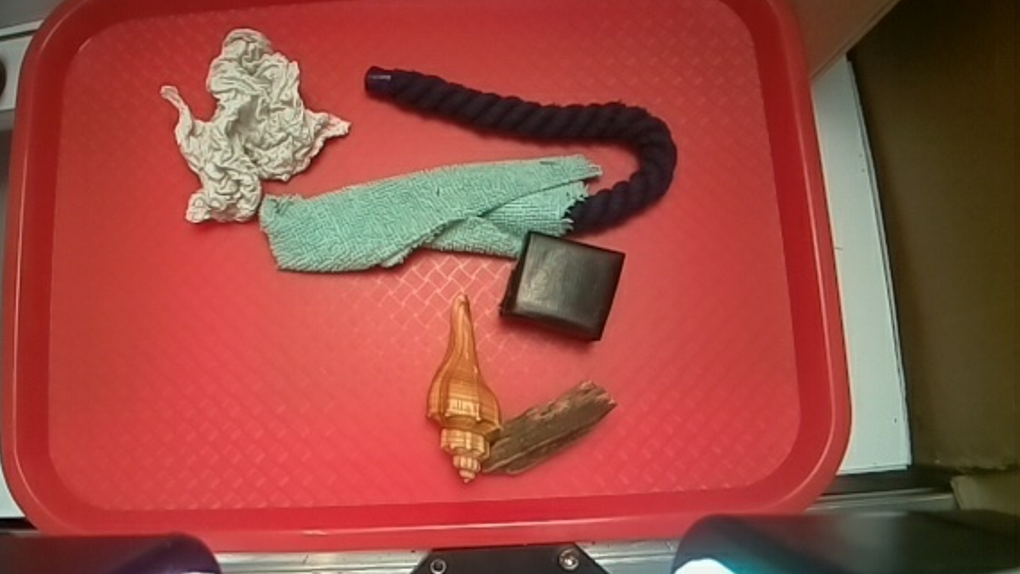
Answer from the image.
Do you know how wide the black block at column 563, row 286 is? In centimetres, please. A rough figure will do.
5 centimetres.
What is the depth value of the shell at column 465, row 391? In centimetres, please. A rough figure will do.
27 centimetres.
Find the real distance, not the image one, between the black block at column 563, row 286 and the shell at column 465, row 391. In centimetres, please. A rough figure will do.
7 centimetres.
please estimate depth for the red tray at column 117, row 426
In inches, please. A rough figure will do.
11 inches.
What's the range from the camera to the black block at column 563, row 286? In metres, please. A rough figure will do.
0.27 metres.
